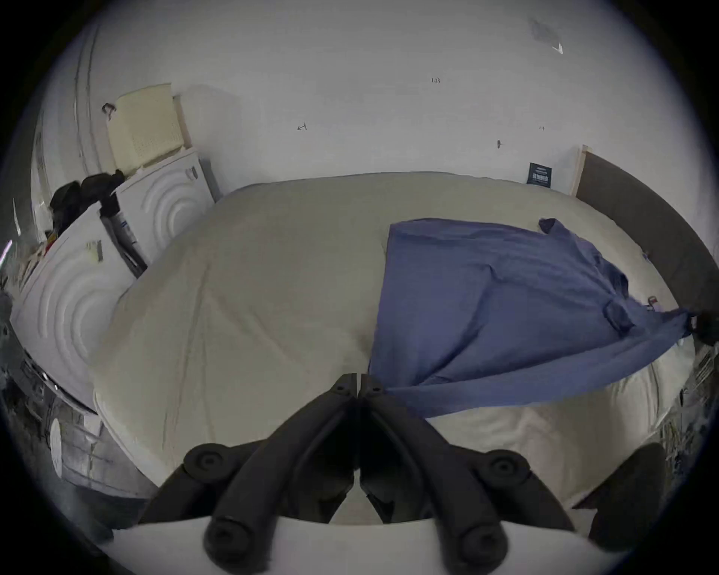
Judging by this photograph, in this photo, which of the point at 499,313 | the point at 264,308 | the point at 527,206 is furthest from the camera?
the point at 527,206

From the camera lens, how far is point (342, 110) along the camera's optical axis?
74.5cm

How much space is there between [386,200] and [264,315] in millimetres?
490

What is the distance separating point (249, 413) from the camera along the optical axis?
8.38 inches

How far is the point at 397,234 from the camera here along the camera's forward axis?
41.2 centimetres

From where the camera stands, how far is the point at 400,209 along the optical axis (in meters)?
0.56

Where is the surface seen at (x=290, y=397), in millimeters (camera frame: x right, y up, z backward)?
(-85, -133, -228)

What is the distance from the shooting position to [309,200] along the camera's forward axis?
673 mm

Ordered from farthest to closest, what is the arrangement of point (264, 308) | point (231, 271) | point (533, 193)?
1. point (533, 193)
2. point (231, 271)
3. point (264, 308)

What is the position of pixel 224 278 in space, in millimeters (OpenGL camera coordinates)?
(-297, 22, -404)

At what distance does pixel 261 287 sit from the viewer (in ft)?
1.21

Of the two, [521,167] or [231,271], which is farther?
[521,167]

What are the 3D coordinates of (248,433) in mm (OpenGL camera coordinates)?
(-135, -175, -195)

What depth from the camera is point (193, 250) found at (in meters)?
0.52

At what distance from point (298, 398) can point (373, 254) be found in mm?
285

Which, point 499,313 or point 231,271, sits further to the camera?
point 231,271

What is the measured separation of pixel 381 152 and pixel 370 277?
0.82 metres

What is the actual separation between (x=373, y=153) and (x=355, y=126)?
0.16 m

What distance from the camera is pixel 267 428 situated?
201mm

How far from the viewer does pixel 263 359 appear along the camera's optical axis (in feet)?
0.88

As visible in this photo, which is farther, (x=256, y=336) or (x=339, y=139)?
(x=339, y=139)

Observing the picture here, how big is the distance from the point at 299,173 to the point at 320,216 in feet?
2.02

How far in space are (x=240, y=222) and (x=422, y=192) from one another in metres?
0.61
